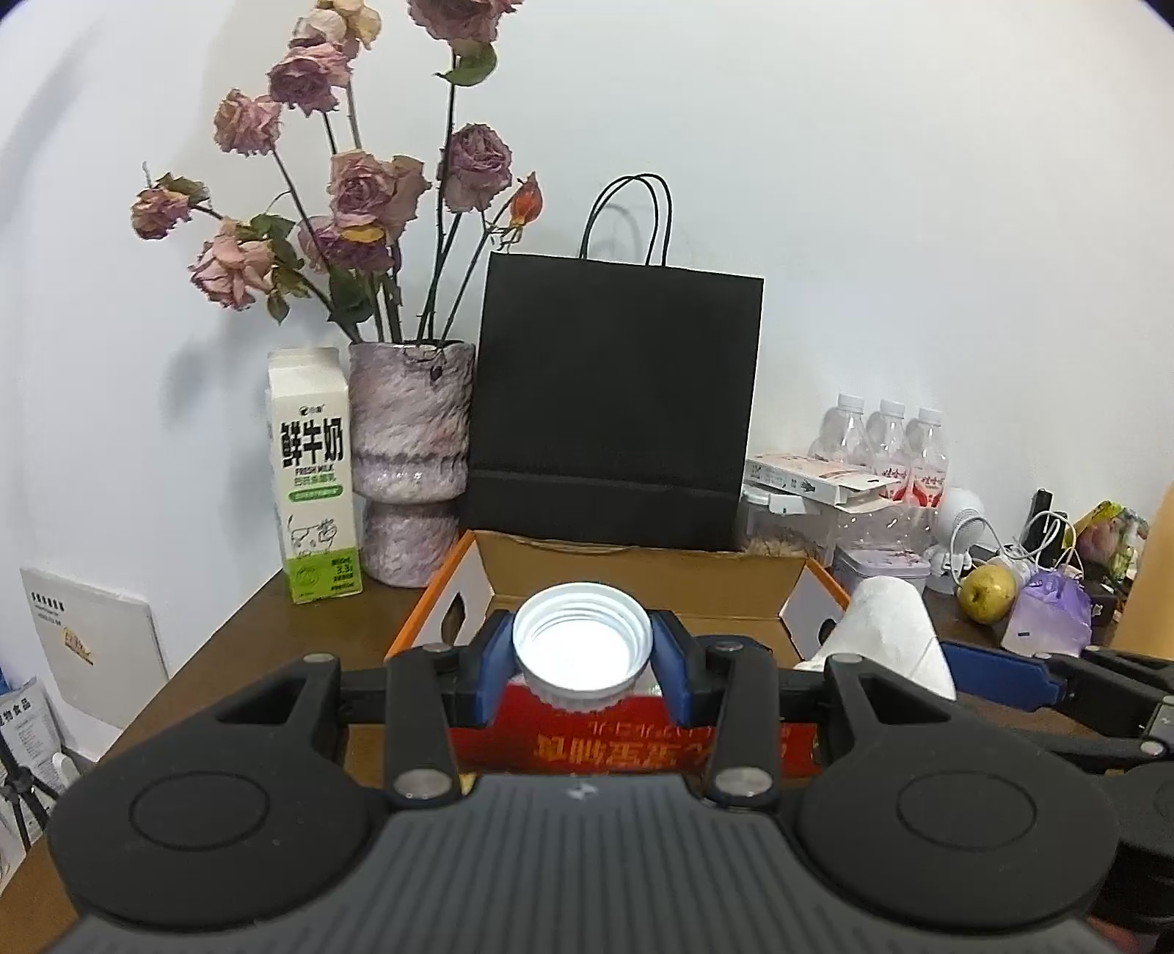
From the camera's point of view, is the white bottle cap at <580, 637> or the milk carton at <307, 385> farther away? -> The milk carton.
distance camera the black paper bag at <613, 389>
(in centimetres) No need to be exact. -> ~48 centimetres.
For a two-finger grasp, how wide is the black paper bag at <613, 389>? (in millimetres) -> ~248 millimetres.
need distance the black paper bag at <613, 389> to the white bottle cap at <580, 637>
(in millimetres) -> ~359 millimetres.
